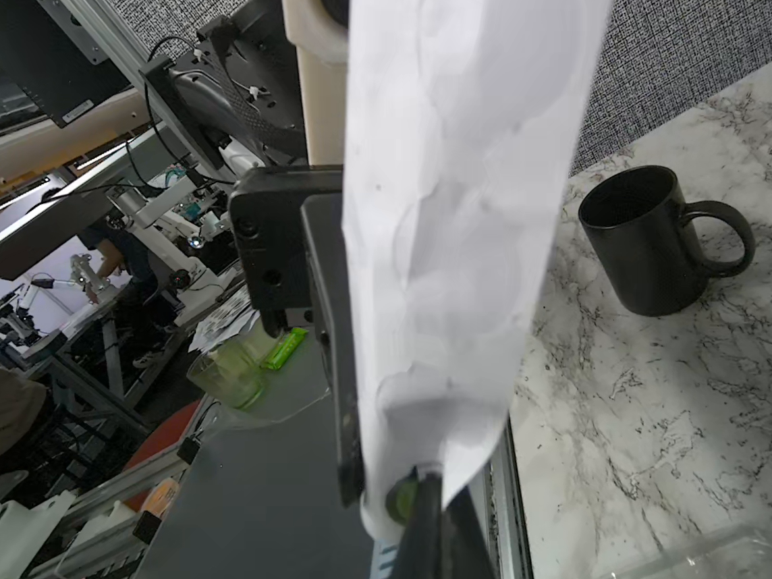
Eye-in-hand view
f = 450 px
1. If someone said the camera shows the black mug on the gripper's right, would you agree or disagree?
Agree
2. If the gripper shifted slightly right, as seen from its camera, would its distance to the black mug become larger or smaller?
Smaller
